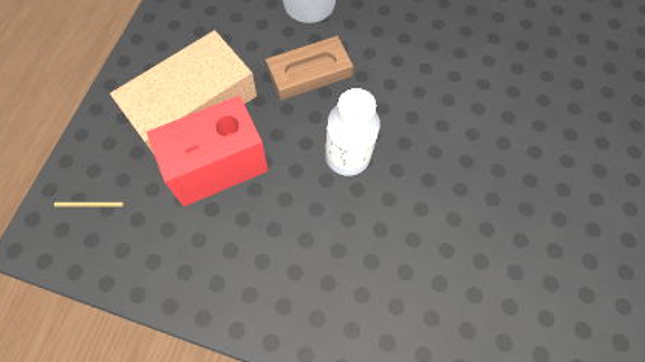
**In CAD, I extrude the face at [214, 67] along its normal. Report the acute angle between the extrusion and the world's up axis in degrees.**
0°

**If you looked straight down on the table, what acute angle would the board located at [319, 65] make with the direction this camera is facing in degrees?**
64°

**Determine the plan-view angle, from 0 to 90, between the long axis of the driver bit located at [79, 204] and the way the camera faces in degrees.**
85°

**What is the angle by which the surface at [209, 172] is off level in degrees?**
89°

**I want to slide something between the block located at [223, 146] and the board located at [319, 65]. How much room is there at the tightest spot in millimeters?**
45 mm

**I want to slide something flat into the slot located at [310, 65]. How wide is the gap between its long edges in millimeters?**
20 mm

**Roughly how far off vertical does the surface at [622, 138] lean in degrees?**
90°

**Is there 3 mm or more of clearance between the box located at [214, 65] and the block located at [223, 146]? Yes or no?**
Yes

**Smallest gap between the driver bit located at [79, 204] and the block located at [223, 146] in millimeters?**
49 mm

